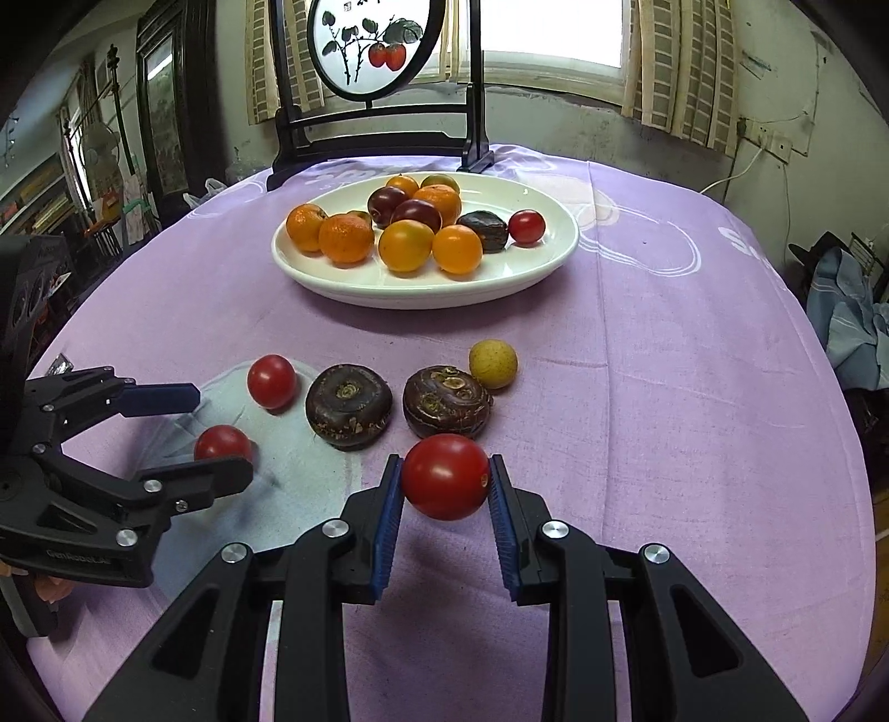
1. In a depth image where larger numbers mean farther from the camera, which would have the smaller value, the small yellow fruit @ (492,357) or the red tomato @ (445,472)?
the red tomato
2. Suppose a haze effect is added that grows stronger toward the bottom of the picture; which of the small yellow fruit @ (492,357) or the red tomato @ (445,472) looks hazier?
the red tomato
